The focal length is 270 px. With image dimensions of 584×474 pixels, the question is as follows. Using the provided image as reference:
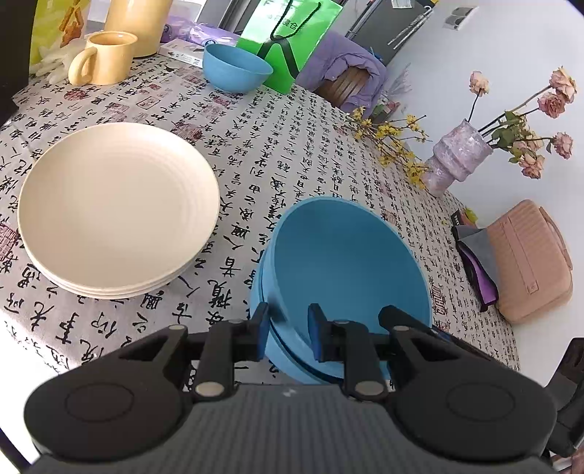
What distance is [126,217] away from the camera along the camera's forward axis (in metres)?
0.238

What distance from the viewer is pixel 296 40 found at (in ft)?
1.651

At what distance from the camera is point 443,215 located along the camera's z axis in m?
0.689

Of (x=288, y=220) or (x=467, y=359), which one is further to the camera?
(x=288, y=220)

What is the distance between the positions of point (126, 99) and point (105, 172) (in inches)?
7.17

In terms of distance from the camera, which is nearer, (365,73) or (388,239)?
(388,239)

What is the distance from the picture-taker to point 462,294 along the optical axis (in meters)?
0.500

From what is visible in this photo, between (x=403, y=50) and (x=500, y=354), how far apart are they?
3.027 m

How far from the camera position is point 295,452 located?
1.57 inches

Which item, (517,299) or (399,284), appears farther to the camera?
(517,299)

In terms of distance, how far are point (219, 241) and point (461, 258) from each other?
0.588 m

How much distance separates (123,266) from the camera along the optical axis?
0.205 metres

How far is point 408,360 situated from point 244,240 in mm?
247

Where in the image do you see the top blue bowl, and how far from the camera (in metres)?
(347, 263), 0.248 metres

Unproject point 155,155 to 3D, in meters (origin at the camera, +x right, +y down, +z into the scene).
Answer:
(-0.149, -0.097, 0.265)

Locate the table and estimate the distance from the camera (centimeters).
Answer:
(256, 120), 46.3 centimeters

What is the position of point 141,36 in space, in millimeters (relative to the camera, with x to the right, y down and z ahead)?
(-304, -421, 372)

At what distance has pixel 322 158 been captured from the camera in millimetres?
499

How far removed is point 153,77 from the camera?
39.7 centimetres

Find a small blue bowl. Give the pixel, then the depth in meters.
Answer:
(237, 71), 0.413 meters
